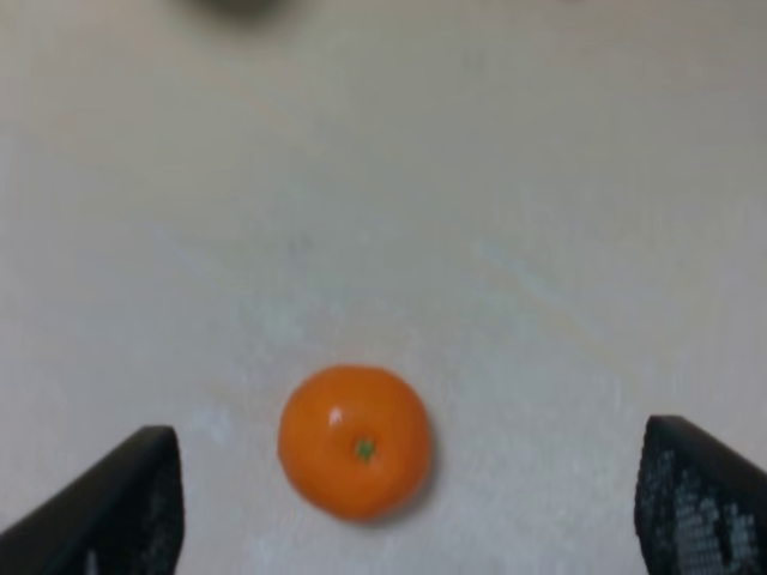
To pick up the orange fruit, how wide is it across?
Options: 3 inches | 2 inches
3 inches
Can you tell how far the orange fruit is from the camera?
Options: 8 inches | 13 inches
13 inches
